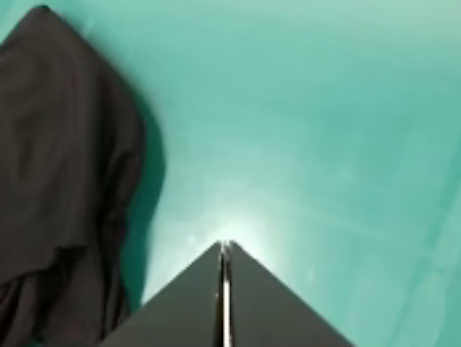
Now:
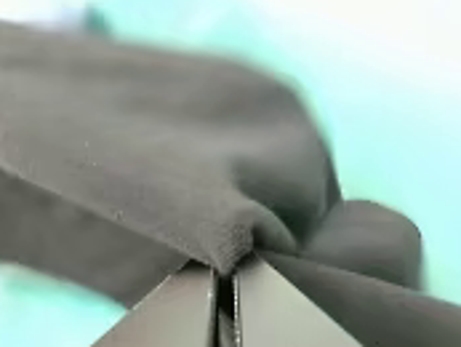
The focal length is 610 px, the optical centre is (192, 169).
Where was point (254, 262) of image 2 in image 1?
on the gripper
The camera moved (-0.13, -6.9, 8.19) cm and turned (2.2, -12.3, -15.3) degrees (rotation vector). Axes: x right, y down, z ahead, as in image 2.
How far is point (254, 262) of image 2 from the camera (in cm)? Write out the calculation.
Same point in image 1: it moves with the camera, so can't triangulate
Estimated depth ~ 15.2 cm
